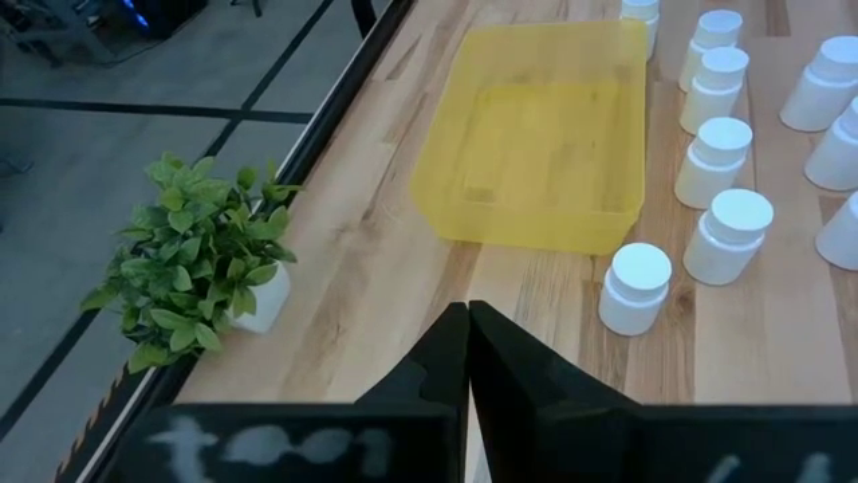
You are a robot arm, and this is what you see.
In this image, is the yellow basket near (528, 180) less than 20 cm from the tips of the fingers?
No.
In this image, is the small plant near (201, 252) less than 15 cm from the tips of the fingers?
No.
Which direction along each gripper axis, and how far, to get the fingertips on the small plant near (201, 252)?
18.1 cm to the left; 5.9 cm down; 20.1 cm forward.
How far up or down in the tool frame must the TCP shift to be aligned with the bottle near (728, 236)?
3.8 cm down.
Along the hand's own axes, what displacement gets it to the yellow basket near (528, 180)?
8.4 cm to the right; 3.1 cm down; 33.0 cm forward.
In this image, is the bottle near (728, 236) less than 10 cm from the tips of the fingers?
No.
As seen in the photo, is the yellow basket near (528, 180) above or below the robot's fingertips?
Above.
